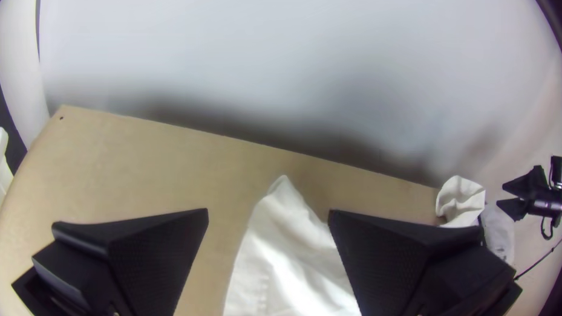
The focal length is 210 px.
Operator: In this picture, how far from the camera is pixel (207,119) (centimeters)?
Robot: 46.6 centimeters.
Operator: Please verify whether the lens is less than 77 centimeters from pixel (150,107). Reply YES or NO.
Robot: YES.
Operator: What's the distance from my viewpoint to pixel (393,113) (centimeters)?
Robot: 46.7 centimeters.
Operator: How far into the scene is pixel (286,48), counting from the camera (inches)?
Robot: 13.8 inches.
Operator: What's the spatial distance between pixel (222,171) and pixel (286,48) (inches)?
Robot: 10.5 inches.
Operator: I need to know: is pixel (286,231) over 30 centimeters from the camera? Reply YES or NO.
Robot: NO.
